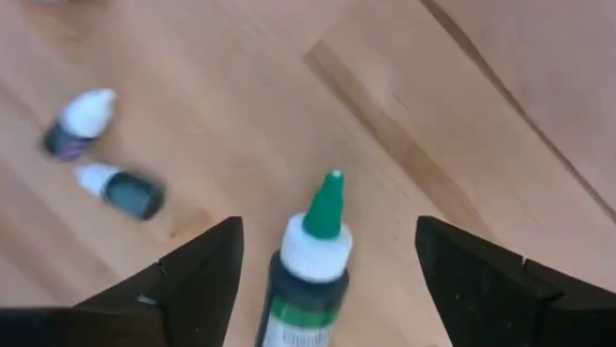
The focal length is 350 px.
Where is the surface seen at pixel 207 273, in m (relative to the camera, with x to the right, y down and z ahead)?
(-0.021, 0.021, 0.073)

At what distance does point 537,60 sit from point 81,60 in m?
0.193

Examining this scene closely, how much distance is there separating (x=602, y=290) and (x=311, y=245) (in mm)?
83

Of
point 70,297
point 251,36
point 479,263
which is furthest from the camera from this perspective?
point 70,297

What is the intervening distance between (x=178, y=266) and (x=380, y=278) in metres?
0.111

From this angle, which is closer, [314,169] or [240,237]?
[240,237]

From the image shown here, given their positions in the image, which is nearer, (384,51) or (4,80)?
(384,51)

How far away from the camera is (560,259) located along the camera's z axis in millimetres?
133

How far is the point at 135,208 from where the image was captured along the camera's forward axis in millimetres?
165

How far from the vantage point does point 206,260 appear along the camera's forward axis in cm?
7.4

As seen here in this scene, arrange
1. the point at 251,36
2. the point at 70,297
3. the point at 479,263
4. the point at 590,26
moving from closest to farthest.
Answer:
the point at 479,263 → the point at 590,26 → the point at 251,36 → the point at 70,297

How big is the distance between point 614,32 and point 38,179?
279 mm

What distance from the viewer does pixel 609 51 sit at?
0.107 m

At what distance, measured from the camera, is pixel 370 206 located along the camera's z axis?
0.149m

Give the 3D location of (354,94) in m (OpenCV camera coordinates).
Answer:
(0.018, -0.030, 0.135)

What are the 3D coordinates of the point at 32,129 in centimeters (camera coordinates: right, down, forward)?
(-15.6, -2.5, 19.4)

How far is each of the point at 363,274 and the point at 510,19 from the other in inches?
4.53

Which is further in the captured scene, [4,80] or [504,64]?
[4,80]

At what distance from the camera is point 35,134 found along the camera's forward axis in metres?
0.195

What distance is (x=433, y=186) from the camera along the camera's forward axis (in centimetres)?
13.8

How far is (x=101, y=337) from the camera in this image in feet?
0.132

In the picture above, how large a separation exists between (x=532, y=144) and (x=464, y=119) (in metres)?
0.025

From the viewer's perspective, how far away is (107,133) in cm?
17.8
